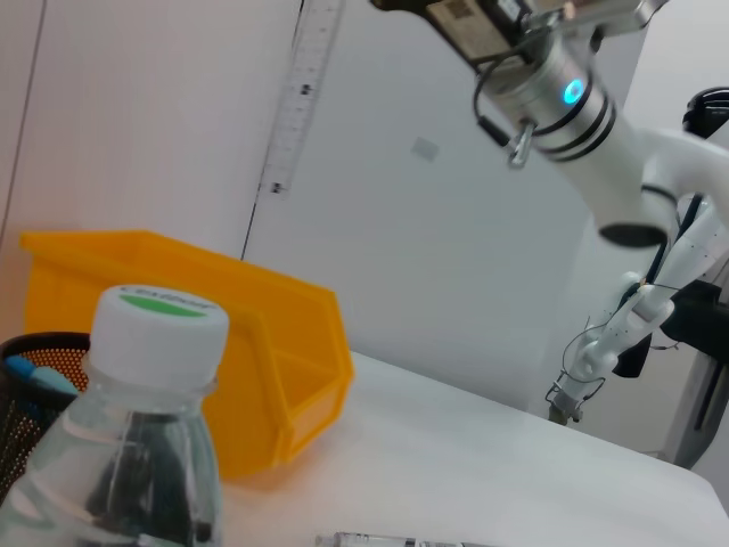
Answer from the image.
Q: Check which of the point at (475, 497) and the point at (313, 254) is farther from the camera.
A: The point at (313, 254)
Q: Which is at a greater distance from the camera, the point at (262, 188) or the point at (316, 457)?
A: The point at (262, 188)
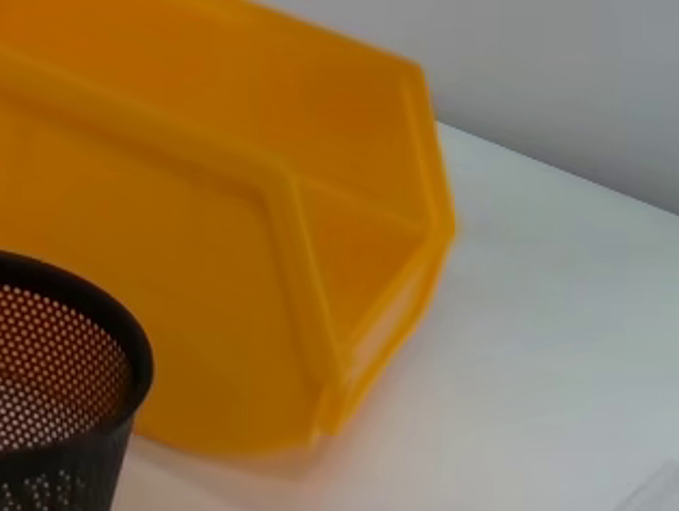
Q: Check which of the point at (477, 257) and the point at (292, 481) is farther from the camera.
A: The point at (477, 257)
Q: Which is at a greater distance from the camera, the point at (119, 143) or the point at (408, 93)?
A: The point at (408, 93)
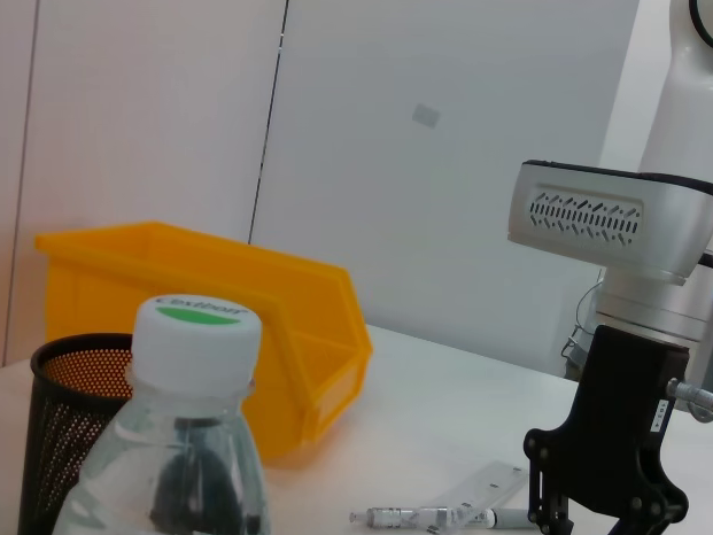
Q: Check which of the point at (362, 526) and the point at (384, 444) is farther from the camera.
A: The point at (384, 444)
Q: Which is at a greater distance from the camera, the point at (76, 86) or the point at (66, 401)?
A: The point at (76, 86)
